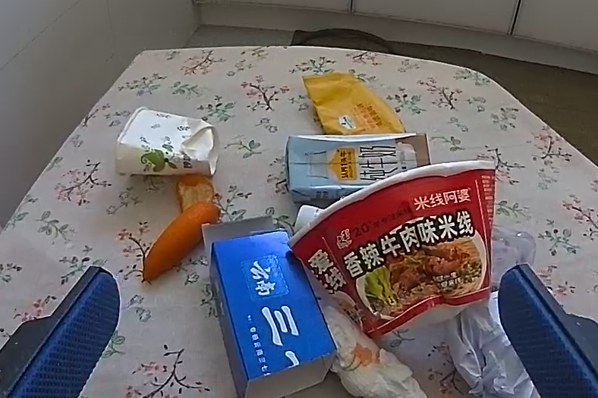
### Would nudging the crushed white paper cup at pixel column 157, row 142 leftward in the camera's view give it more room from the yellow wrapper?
yes

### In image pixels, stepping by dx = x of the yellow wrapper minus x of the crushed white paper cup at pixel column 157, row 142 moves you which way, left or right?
right

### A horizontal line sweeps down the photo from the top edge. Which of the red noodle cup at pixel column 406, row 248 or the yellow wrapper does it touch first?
the yellow wrapper

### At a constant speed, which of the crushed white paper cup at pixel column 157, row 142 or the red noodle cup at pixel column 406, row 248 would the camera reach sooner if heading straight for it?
the red noodle cup

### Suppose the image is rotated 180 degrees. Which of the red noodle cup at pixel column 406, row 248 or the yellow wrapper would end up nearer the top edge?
the red noodle cup

